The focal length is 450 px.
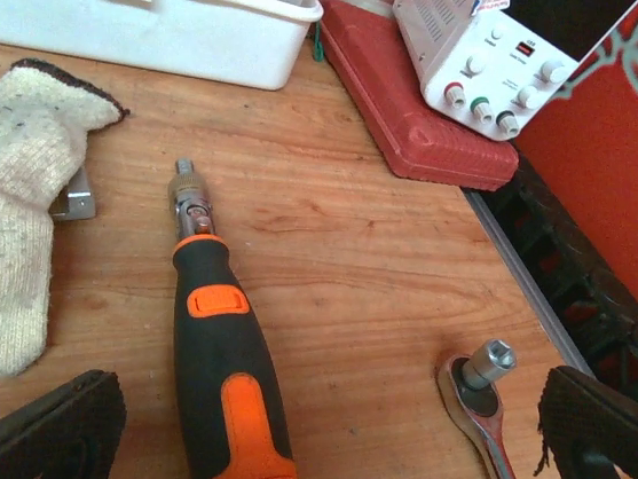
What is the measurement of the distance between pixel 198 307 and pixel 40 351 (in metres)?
0.06

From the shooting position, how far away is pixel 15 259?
6.34 inches

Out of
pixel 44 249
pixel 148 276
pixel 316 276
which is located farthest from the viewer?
pixel 316 276

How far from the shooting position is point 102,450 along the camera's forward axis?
0.292 feet

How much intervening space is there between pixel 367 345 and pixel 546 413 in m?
0.14

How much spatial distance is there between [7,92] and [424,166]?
0.27 m

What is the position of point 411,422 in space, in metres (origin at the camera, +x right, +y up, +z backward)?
(0.044, -0.086, -0.208)

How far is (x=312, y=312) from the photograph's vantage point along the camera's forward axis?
0.23 meters

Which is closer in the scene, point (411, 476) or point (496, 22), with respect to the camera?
point (411, 476)

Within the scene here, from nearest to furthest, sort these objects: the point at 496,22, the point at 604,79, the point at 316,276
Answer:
1. the point at 316,276
2. the point at 496,22
3. the point at 604,79

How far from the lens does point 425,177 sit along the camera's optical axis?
0.34 meters

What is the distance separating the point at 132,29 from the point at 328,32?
0.646 feet

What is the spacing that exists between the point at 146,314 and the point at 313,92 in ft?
0.85

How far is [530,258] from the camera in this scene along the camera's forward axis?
0.36m

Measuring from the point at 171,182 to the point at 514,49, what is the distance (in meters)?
0.25

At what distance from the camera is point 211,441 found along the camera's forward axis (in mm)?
142

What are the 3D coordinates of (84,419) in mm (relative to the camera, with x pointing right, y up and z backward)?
(-44, -34, -83)

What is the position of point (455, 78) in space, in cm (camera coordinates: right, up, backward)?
(9.9, 11.7, -31.9)

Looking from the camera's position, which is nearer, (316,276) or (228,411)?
(228,411)

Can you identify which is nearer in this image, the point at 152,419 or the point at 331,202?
the point at 152,419

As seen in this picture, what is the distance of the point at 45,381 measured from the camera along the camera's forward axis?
167mm

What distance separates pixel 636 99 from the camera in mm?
330

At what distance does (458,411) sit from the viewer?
21.2 centimetres
